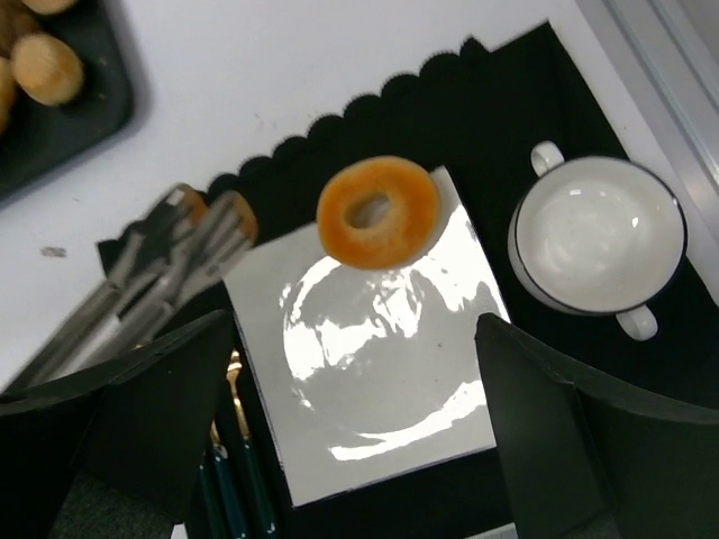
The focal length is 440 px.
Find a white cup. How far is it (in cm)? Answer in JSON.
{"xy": [598, 240], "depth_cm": 31.6}
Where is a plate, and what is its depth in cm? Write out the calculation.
Location: (363, 356)
Edge pixels: (253, 372), (499, 297)
Size in pixels = √((499 − 253)² + (372 − 297)²) = 257 px
True size ≈ 21.2 cm
Depth = focal length × true size / size in pixels = 440 × 21.2 / 257 = 36.3 cm
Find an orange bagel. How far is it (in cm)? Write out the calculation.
Location: (383, 244)
Edge pixels: (317, 212), (438, 212)
Size in pixels = 438 − 317 = 121 px
True size ≈ 9.1 cm
Depth = focal length × true size / size in pixels = 440 × 9.1 / 121 = 33.1 cm
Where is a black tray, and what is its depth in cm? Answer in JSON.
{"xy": [43, 135], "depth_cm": 47.3}
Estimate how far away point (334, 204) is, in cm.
33.2
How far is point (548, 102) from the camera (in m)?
0.351
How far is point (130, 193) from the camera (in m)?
0.441
